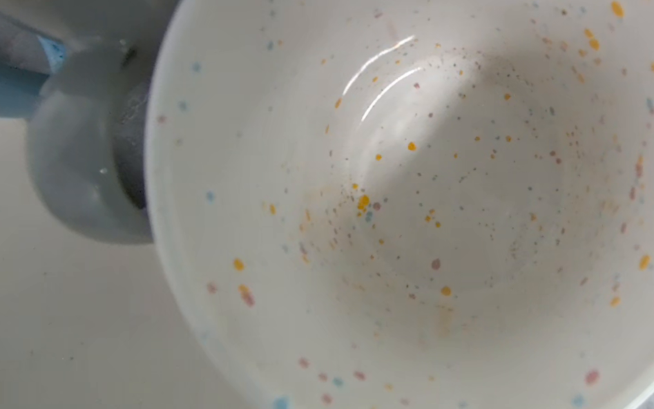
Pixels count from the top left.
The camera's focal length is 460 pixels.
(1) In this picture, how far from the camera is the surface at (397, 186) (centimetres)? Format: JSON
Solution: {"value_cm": 15.5}
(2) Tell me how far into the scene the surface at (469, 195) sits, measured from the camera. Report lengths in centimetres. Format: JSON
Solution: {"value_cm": 14.8}
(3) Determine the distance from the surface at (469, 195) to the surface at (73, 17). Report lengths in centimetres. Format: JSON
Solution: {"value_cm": 11.0}
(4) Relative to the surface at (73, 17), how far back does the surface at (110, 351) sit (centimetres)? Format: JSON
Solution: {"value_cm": 10.2}
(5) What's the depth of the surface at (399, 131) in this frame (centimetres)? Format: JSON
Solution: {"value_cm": 15.1}
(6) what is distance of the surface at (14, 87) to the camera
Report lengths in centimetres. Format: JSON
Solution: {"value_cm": 13.4}
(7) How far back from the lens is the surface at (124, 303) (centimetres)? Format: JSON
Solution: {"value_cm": 18.5}
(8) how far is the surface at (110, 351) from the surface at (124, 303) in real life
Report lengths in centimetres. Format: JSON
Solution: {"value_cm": 1.5}
